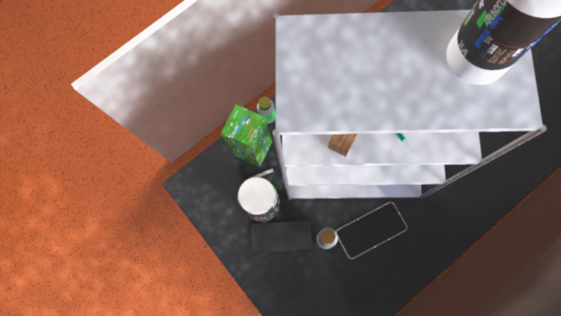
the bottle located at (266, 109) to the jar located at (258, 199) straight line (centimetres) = 23.7
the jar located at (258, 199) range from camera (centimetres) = 91.9
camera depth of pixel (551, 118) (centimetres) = 108.4
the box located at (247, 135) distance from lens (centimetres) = 90.9
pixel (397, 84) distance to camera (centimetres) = 53.9
